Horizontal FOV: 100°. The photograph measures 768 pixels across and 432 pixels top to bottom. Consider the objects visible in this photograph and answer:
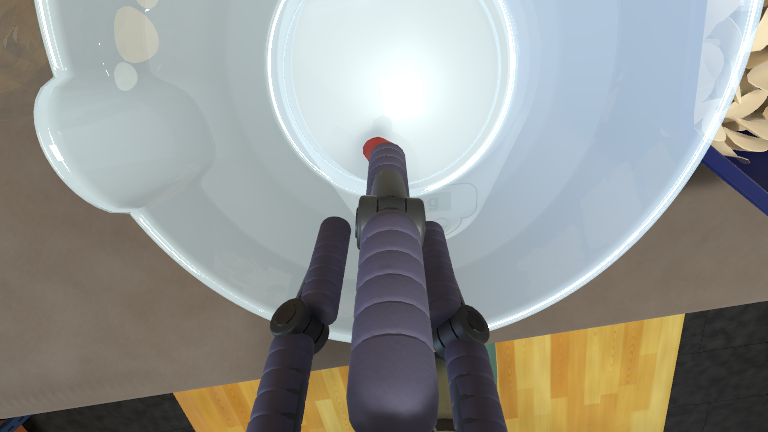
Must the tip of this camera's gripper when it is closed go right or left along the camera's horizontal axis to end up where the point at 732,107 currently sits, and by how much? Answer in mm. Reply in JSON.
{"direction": "right", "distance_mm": 212}

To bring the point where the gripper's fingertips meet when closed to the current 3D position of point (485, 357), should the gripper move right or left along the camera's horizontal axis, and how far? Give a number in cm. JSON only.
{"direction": "right", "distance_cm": 3.2}

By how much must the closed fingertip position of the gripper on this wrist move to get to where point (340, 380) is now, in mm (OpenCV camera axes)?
(-171, 644, 1146)

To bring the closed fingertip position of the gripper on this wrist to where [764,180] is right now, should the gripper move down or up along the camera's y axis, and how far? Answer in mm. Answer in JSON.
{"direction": "up", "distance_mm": 24}

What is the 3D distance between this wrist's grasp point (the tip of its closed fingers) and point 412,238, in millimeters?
63

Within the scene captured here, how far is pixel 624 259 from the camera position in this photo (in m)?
0.27

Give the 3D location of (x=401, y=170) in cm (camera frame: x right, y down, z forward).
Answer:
(0.6, -1.5, 10.6)

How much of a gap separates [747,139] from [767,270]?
161 mm

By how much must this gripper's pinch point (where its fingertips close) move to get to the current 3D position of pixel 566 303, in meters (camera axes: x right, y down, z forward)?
(0.160, 0.073, 0.153)

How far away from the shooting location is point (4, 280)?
0.885 ft

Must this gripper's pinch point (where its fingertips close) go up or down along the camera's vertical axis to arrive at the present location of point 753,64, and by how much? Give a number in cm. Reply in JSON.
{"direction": "up", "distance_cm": 8.6}

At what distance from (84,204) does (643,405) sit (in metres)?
1.88

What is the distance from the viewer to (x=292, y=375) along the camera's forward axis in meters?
0.09

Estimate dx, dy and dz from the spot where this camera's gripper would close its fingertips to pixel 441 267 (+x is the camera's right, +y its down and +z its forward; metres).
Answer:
(0.022, 0.016, -0.009)

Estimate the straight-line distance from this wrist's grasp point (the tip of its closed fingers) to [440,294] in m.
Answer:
0.04

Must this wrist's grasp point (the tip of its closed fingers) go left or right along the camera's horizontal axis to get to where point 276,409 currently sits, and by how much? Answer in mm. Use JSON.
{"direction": "left", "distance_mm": 28}

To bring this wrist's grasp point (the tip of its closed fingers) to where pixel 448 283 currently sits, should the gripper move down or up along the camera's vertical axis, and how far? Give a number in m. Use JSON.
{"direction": "down", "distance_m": 0.021}

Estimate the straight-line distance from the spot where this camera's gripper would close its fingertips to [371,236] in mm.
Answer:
63

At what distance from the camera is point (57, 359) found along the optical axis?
301 millimetres

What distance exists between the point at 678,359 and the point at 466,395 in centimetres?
169.4
